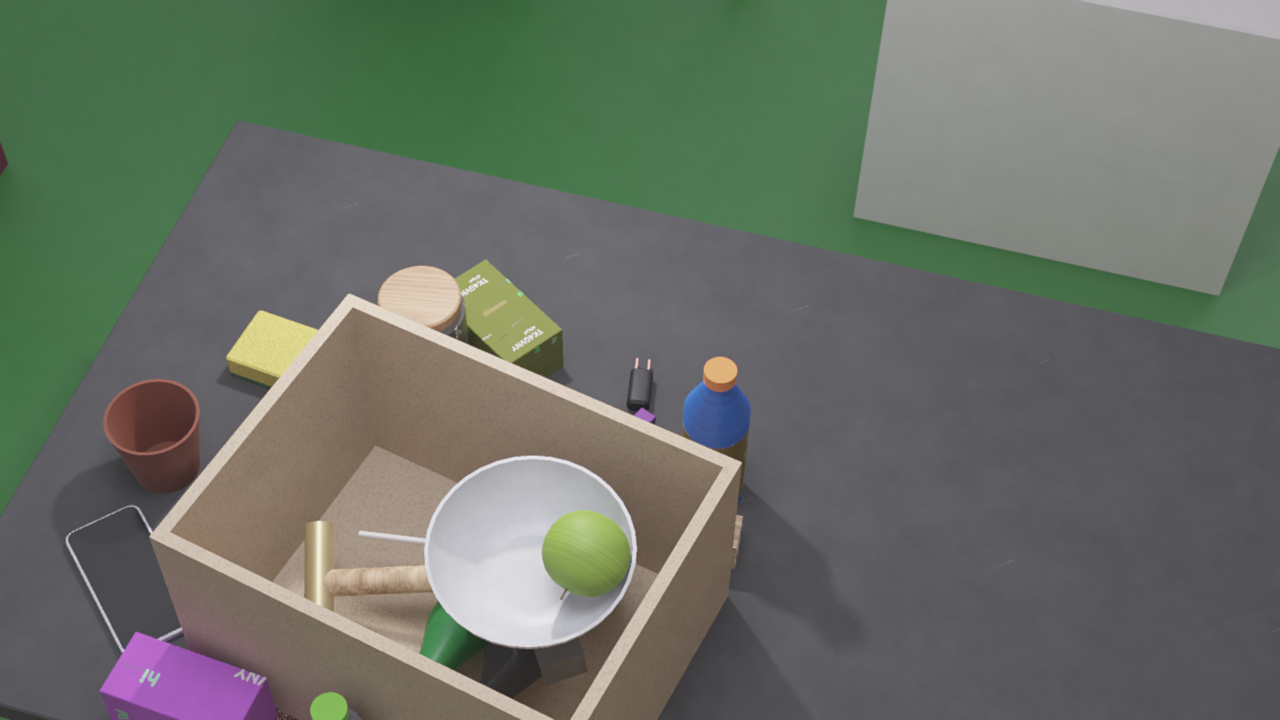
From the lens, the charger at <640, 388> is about 189 cm away.
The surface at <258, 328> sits 191 cm from the camera.
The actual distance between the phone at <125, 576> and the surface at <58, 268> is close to 142 cm.
